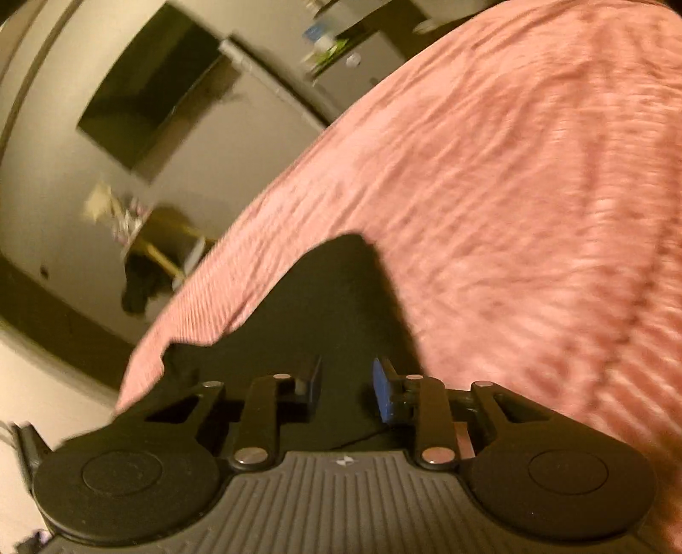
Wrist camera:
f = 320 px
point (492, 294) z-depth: 20 cm
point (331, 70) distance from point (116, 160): 140 cm
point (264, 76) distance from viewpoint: 128 cm
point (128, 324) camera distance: 227 cm
